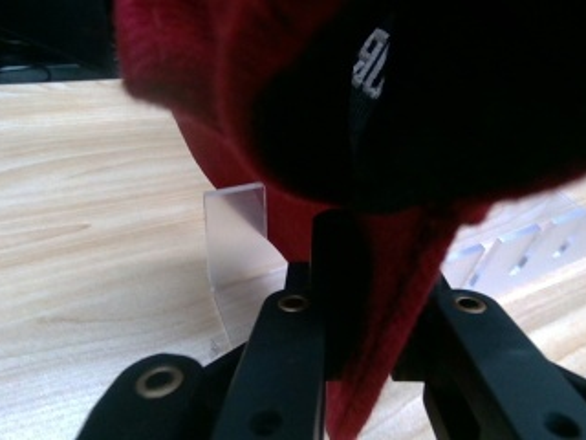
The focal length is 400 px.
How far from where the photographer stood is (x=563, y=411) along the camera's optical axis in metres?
0.047

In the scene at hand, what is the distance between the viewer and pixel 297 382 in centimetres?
5.5

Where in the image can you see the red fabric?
(206, 74)

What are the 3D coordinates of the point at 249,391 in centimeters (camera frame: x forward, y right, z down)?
(5.4, -0.6, 2.3)

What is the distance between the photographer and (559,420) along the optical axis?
0.047 metres

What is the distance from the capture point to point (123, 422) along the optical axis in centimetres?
5.1

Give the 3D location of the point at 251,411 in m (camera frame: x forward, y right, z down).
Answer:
(0.050, -0.005, 0.024)

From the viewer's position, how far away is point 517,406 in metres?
0.048

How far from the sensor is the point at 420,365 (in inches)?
3.13

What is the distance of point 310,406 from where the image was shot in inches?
2.01

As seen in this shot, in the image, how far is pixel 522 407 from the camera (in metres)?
0.048
